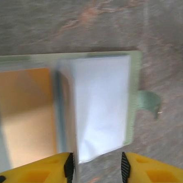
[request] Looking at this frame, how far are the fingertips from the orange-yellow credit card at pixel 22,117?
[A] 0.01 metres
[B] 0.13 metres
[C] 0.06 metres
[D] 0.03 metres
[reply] [C]
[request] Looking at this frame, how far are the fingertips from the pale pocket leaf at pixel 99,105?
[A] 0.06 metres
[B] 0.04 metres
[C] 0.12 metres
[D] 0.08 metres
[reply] [A]
